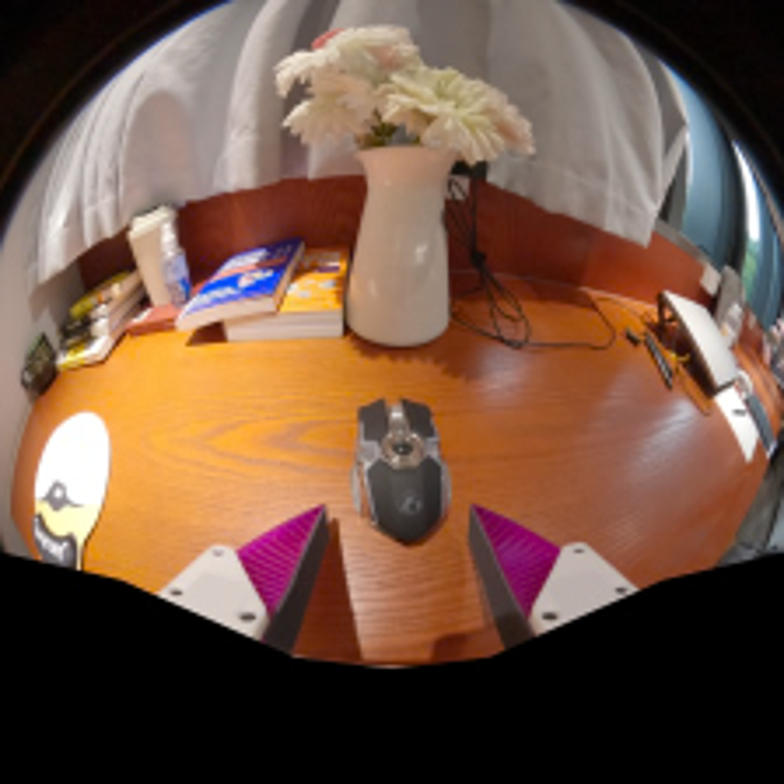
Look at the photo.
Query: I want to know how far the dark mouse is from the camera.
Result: 194 millimeters
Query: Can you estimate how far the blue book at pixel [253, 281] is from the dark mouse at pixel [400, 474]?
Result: 304 millimeters
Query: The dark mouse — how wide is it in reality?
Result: 62 millimeters
